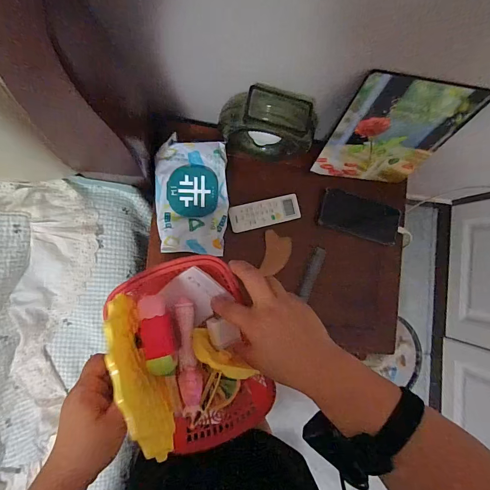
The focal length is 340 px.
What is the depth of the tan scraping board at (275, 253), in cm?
64.4
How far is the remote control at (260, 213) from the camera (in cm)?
63.5
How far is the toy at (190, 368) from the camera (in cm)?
39.4
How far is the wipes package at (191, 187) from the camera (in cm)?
58.3
